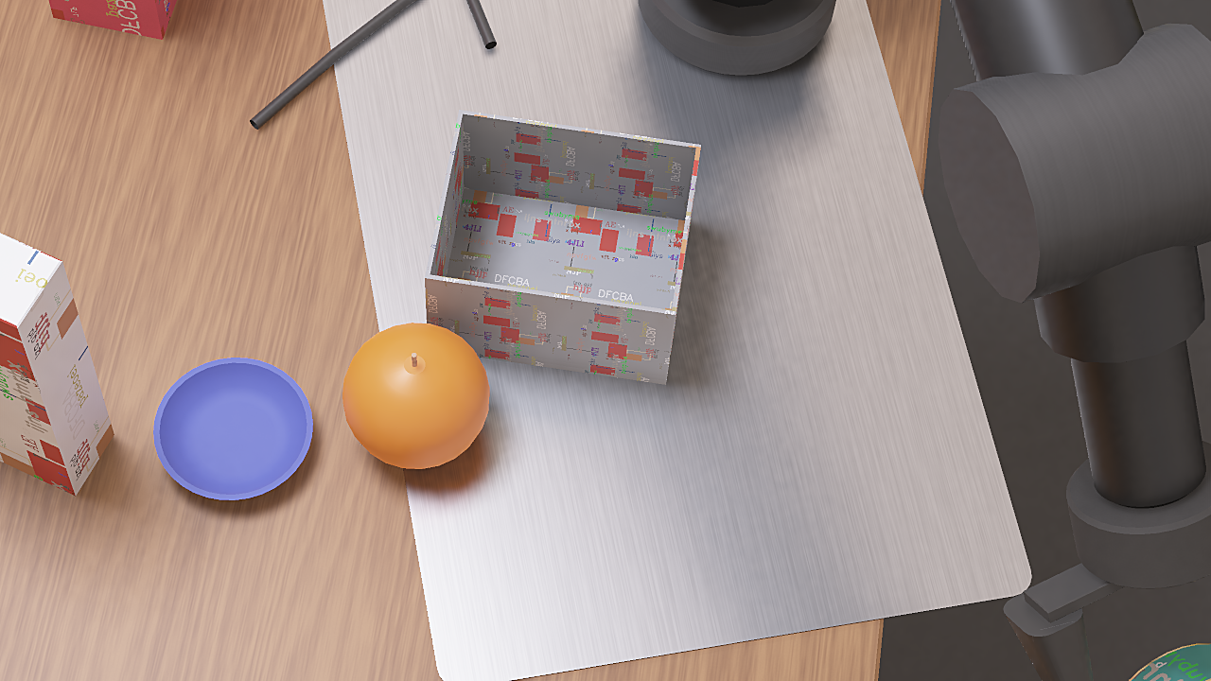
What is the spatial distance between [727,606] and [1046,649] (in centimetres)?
24.3

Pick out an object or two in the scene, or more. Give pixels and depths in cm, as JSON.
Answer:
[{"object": "bin", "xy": [562, 242], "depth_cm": 132.9}]

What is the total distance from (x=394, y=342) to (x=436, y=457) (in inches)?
2.33

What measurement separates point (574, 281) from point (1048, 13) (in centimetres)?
42.7

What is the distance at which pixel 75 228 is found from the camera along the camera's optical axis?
1326 millimetres

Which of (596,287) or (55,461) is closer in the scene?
(55,461)

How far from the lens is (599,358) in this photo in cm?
128.1

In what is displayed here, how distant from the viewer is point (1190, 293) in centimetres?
96.9

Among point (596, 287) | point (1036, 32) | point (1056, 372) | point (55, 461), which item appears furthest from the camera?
point (1056, 372)

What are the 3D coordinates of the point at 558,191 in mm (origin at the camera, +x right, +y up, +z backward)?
(-24, 78, -1331)

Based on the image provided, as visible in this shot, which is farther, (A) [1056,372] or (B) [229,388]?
(A) [1056,372]

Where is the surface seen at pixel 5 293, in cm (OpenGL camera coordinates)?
(-26.1, 2.0, -110.6)

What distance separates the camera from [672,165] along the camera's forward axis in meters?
1.293

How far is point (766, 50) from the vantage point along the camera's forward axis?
53.67 inches

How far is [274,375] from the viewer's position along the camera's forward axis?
4.181 ft

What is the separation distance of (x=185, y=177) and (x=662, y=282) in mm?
258

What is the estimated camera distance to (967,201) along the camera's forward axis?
975 millimetres

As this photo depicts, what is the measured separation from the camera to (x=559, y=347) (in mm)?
1277
